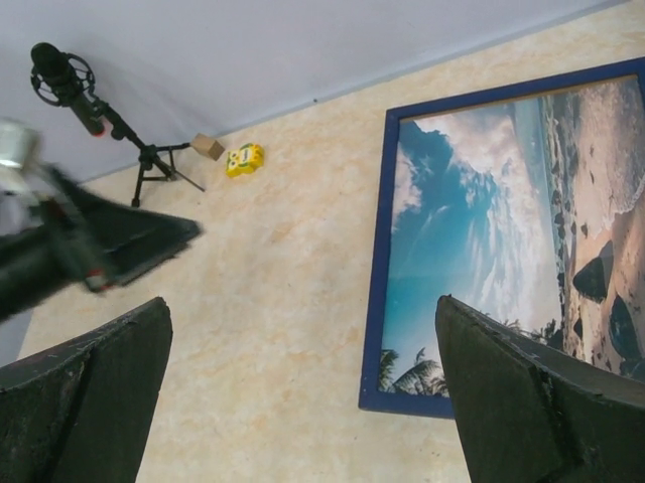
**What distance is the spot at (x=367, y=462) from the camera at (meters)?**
About 0.472 m from the camera.

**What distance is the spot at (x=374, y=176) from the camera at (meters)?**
About 0.647 m from the camera.

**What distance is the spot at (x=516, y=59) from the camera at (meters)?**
About 0.637 m from the camera.

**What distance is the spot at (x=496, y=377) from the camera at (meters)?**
About 0.100 m from the camera.

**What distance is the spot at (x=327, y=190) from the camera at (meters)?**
About 0.673 m from the camera.

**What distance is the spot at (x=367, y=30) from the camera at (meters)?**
About 0.676 m from the camera.

